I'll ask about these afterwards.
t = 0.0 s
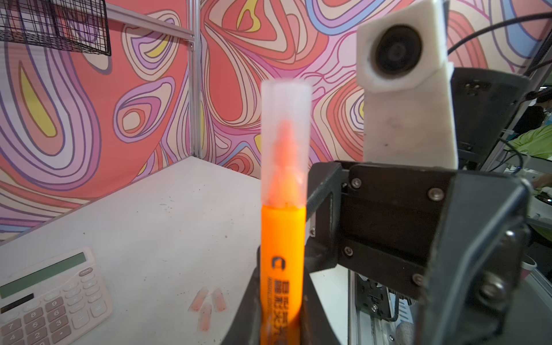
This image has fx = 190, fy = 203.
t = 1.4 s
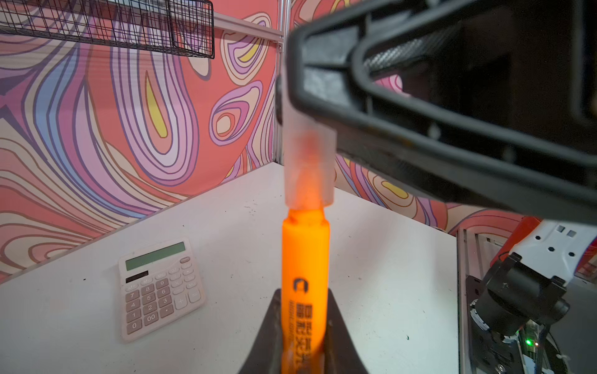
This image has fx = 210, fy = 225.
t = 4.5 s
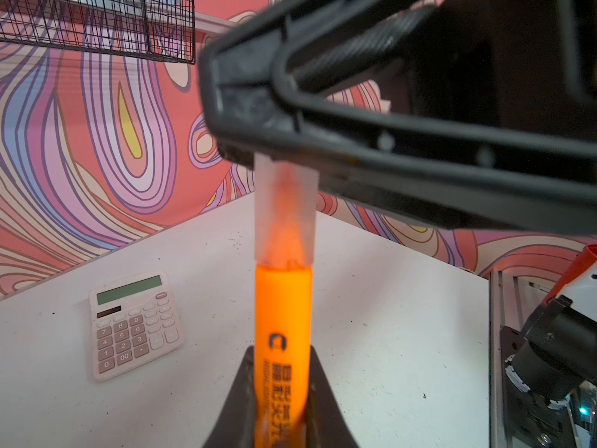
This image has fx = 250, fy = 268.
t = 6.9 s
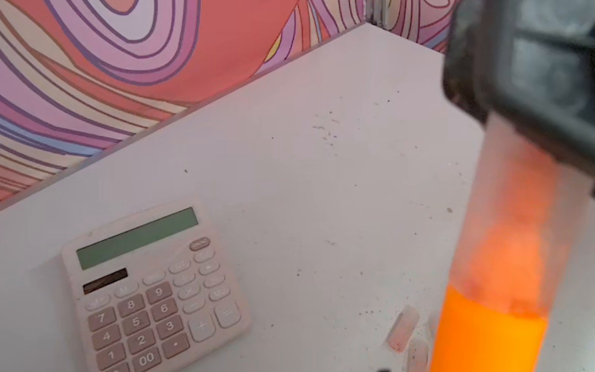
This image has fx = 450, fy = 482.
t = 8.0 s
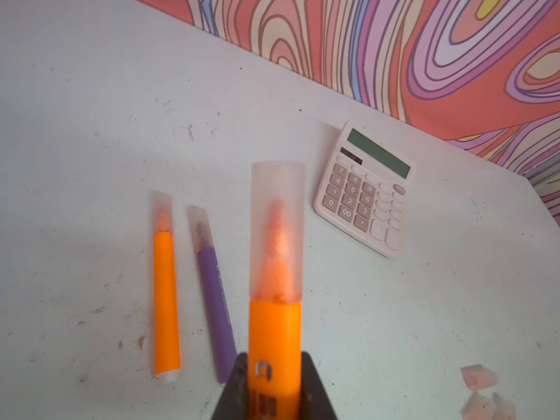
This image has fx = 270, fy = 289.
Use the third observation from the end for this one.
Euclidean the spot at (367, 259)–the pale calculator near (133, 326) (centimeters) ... 50.6
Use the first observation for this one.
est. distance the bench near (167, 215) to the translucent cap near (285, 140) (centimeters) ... 59.2
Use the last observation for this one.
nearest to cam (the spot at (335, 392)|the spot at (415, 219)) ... spot at (335, 392)
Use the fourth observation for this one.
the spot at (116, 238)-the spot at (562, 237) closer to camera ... spot at (562, 237)
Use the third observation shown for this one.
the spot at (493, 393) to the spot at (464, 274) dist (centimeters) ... 28.9
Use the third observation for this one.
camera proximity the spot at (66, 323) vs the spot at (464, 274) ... spot at (66, 323)
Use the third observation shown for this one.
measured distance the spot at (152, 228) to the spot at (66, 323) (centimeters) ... 29.6
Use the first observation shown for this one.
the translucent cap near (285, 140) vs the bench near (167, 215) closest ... translucent cap
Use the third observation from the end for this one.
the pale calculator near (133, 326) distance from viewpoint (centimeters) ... 37.0
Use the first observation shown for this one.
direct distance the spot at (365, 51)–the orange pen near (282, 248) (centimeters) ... 10.0
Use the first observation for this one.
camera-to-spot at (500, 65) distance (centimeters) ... 50.4
